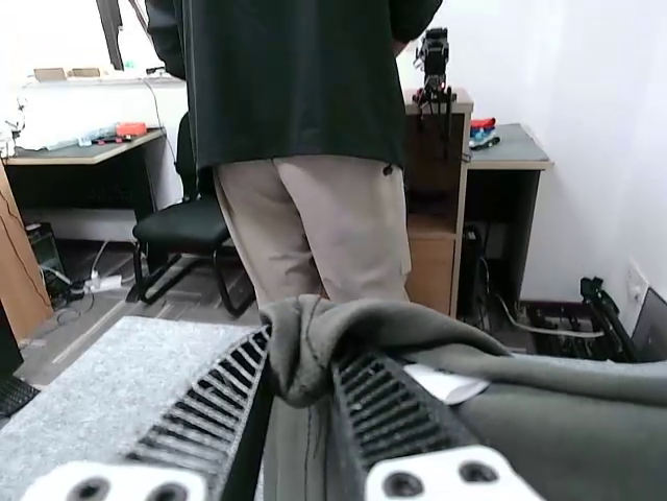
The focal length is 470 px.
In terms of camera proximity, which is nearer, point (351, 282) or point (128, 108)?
point (351, 282)

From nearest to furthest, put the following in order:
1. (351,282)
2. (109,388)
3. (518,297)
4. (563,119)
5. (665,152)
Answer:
(109,388) → (351,282) → (665,152) → (563,119) → (518,297)

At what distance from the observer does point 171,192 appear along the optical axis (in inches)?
90.55

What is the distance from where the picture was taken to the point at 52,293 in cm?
216.1

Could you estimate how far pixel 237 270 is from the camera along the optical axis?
88.45 inches

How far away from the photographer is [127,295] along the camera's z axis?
6.937 feet

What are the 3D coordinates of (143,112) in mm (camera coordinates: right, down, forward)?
(-798, -597, 2137)

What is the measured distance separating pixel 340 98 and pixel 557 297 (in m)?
1.27

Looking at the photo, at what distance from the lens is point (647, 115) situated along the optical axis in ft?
4.17

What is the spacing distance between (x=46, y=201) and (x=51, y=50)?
72.3 centimetres

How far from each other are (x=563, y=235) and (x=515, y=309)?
0.993ft

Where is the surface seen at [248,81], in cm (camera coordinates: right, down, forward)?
(-10.4, -23.3, 68.0)

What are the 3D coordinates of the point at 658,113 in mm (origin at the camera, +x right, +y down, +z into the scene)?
(866, -339, 1218)

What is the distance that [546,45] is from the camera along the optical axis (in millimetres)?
1379

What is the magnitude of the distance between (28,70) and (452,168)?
6.814ft

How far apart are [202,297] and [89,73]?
1.14 m

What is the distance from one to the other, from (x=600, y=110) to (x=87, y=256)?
238.8 cm

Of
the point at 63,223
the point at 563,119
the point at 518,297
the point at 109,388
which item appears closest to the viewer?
the point at 109,388

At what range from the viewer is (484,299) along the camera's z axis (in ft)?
5.62

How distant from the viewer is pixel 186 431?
0.09 metres

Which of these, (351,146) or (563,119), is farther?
(563,119)

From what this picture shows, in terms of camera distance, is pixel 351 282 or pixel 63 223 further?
pixel 63 223

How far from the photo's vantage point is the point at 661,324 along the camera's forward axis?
1.17 metres
